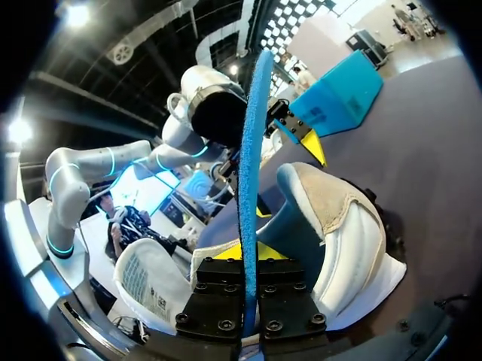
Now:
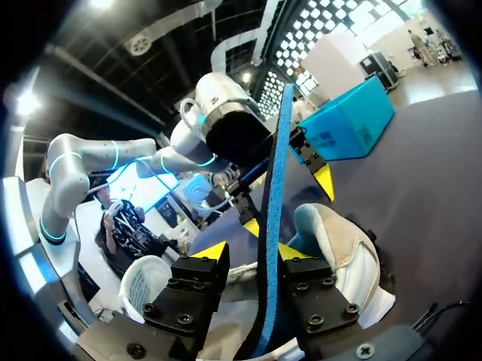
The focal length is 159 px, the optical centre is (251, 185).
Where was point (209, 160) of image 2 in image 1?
[202, 149]
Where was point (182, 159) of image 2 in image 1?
[176, 152]
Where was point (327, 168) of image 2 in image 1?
[313, 133]
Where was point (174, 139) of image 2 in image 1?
[165, 134]
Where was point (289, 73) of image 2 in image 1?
[276, 60]
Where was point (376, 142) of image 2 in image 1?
[367, 112]
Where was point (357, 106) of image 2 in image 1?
[343, 78]
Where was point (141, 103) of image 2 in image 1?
[132, 110]
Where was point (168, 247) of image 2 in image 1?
[177, 247]
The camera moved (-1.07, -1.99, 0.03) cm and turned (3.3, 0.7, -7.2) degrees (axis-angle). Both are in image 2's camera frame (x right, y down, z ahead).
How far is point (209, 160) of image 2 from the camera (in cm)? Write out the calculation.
Same point in image 1: (202, 149)
Lens distortion: small
With the camera's turn undone = (202, 149) rotated by (-3.3, -0.7, 7.2) degrees = (205, 152)
Disparity in y = 152 - 160 = -8 px, too small to triangulate
Estimated depth: about 36.9 cm
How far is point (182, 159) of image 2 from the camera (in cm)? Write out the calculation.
Same point in image 1: (176, 152)
Lens distortion: too large to triangulate
Estimated depth: about 43.2 cm
